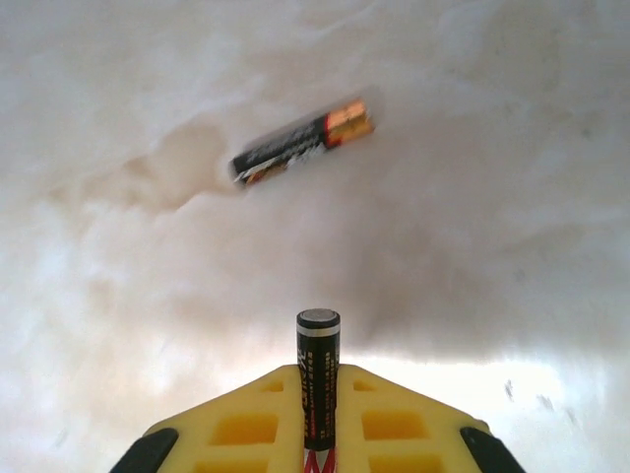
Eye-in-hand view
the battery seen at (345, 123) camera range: 11 centimeters
